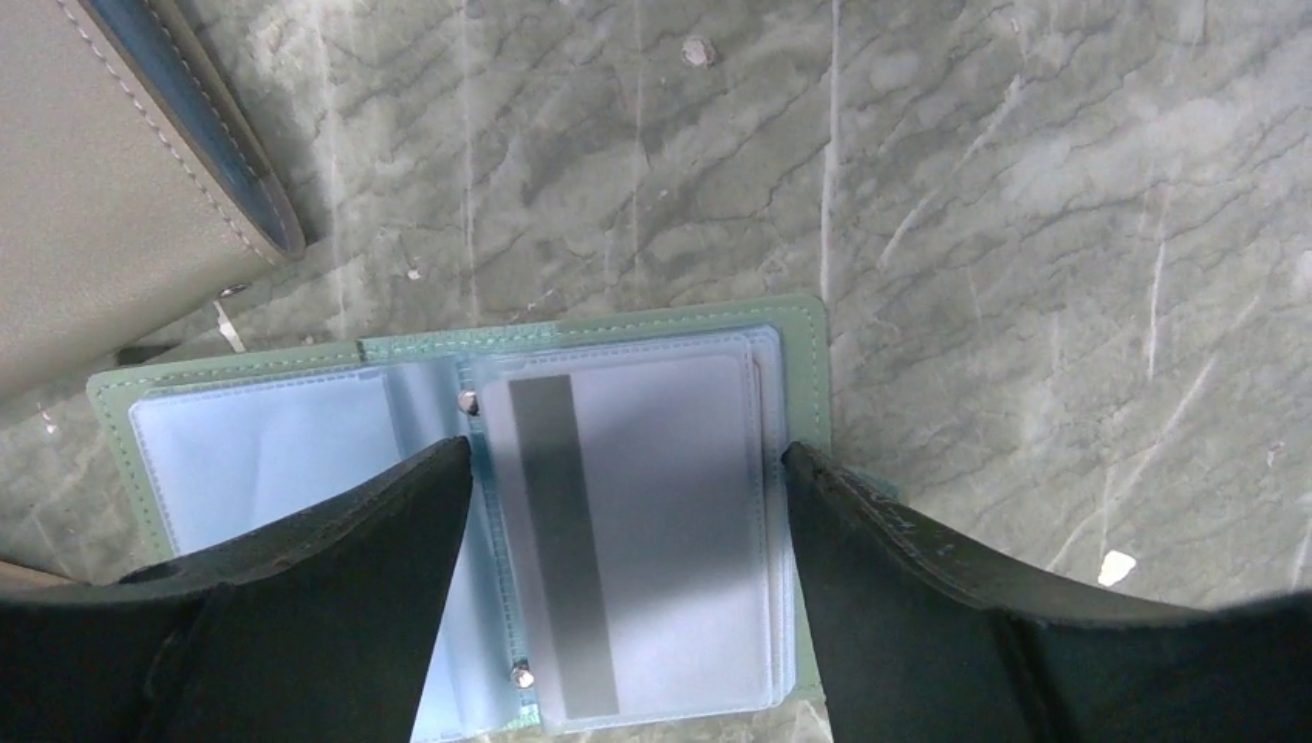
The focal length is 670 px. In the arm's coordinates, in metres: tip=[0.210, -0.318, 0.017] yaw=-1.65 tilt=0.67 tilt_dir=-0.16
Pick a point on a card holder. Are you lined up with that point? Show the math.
Card holder: at (621, 584)
Where the gripper would land if lowered vertically: (626, 454)
Error right in the picture ≈ -0.002 m
Error up in the picture ≈ -0.029 m
Picture right, in the arm's axes = (cos(yaw), sin(yaw)) = (cos(-1.65), sin(-1.65)) = (-0.079, -0.997)
Picture up, in the arm's axes = (-sin(yaw), cos(yaw)) = (0.997, -0.079)
Move = error right × picture right + error up × picture up = -0.002 × (-0.079, -0.997) + (-0.029) × (0.997, -0.079) = (-0.029, 0.004) m
Target = tip + move = (0.210, -0.318) + (-0.029, 0.004) = (0.181, -0.314) m
Length of the move = √((-0.029)² + 0.004²) = 0.029 m
Lined up (within 0.02 m)? 0.029 ≥ 0.02, so no
